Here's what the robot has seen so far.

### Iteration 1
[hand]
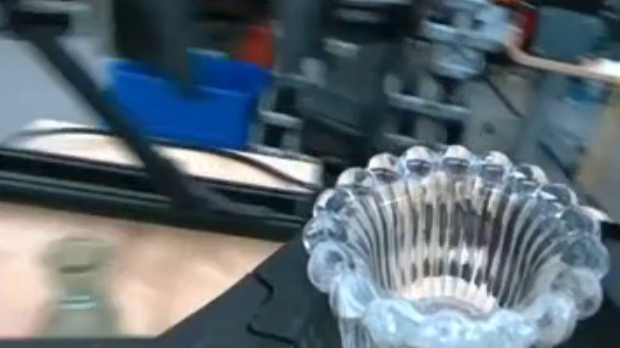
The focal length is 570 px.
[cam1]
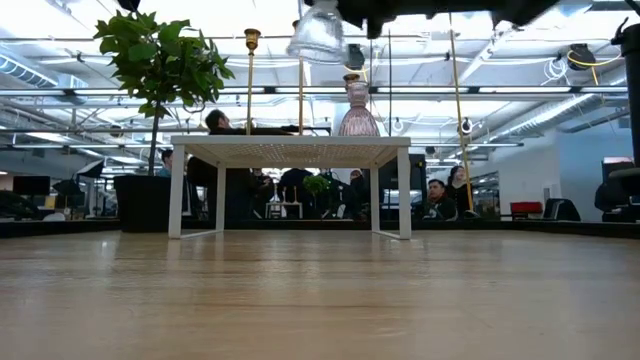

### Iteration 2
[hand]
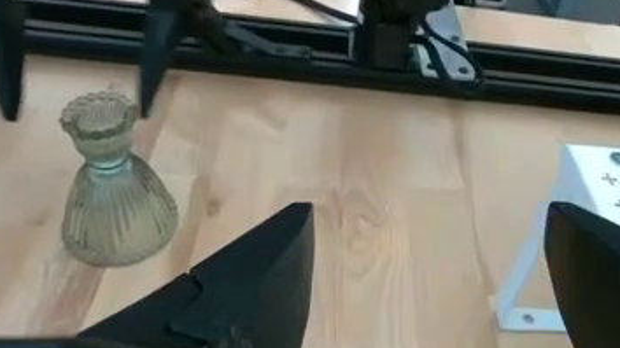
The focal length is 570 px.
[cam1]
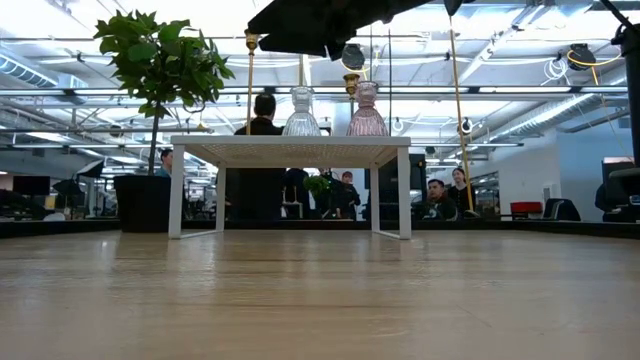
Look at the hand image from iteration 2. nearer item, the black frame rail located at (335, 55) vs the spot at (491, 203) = The spot at (491, 203)
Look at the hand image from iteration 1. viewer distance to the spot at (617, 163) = 3.27 meters
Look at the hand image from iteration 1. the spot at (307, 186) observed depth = 0.66 meters
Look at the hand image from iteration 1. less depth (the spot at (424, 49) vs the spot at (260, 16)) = The spot at (260, 16)
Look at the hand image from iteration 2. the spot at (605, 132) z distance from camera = 0.49 meters
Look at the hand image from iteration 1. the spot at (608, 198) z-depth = 2.80 meters
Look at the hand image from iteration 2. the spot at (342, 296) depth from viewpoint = 0.35 meters
